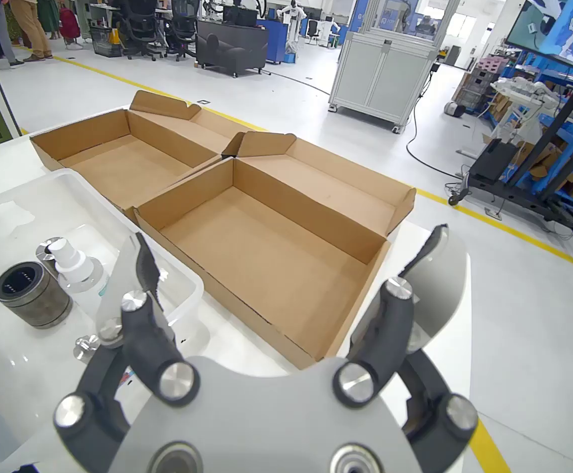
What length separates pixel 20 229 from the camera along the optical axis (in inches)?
11.98

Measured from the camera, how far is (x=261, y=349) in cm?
30.2

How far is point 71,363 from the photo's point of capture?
258 millimetres

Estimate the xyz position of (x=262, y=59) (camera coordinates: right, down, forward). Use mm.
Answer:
(-400, -2812, 3548)

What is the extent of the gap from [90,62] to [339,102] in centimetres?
341.3

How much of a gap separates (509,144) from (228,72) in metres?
3.575

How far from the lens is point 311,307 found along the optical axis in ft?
1.150

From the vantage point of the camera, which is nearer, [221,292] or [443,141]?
[221,292]

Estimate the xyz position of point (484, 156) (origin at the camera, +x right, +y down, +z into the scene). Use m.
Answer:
(1.526, -0.609, 1.782)

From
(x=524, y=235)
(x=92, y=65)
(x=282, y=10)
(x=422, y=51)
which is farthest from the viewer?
(x=282, y=10)

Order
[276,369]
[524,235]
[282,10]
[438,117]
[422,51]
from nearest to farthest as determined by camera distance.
[276,369] → [524,235] → [422,51] → [438,117] → [282,10]

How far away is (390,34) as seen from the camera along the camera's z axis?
2192 millimetres

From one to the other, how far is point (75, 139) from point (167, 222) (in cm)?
32.7

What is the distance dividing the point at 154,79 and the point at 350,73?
235.4 centimetres

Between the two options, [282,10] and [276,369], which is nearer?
[276,369]

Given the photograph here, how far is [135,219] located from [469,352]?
0.520 metres

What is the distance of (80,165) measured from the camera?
468 mm

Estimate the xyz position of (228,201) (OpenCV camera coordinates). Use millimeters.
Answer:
(-118, -67, 464)

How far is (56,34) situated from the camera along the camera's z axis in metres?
3.233

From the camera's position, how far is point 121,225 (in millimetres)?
285

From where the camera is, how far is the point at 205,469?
4.6 centimetres

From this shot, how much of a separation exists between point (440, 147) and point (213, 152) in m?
2.960

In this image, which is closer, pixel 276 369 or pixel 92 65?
pixel 276 369
